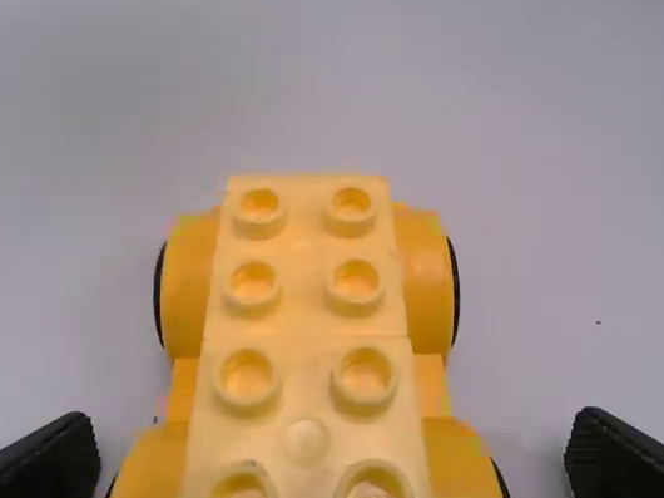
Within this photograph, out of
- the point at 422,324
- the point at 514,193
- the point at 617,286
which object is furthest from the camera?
the point at 514,193

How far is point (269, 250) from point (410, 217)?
3.3 cm

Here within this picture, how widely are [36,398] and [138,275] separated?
0.038m

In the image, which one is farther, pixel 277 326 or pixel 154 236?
pixel 154 236

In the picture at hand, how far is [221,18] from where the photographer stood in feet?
0.720

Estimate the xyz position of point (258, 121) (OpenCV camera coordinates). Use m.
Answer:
(-0.026, -0.045, 0.174)

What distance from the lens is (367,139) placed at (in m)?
0.168

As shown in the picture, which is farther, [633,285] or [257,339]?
[633,285]

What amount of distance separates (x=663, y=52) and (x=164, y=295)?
8.95 inches

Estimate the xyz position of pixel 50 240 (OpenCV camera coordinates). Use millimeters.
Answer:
(-80, -2, 138)

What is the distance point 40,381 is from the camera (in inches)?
4.39

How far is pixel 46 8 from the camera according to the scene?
222mm

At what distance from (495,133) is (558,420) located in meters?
0.101

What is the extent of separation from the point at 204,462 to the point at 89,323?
74 millimetres

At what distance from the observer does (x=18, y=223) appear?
0.464 feet

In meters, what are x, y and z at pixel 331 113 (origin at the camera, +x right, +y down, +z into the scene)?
(0.000, -0.049, 0.177)

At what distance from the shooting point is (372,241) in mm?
85

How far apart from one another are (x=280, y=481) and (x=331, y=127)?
5.19 inches

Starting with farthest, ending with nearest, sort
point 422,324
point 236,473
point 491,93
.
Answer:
1. point 491,93
2. point 422,324
3. point 236,473

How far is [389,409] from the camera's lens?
0.220 ft

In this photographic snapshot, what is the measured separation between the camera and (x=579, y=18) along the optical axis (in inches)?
8.87

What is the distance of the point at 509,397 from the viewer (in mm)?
111

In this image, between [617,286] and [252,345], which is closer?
[252,345]
